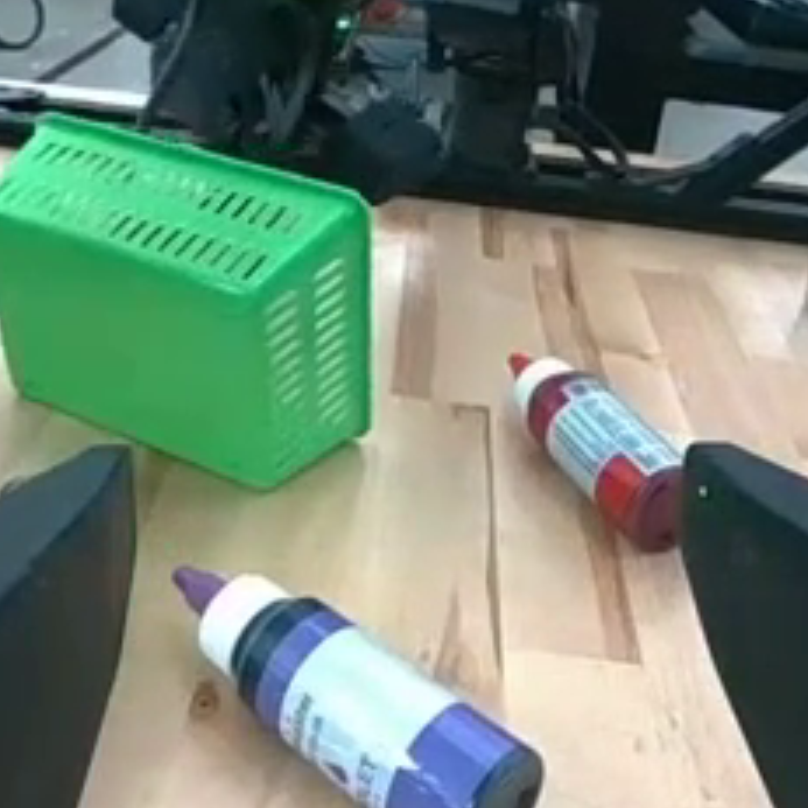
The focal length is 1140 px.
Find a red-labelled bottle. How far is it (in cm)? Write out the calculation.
Pixel: (620, 456)
Endpoints: (567, 474), (631, 410)
Size in the image = √((631 - 567)² + (474 - 410)²) = 91 px
Actual size ≈ 3.4 cm
Depth = focal length · actual size / size in the image = 1140 · 3.4 / 91 = 42.6 cm
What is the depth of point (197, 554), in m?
0.375
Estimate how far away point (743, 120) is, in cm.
106.2
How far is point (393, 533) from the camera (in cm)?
39.5
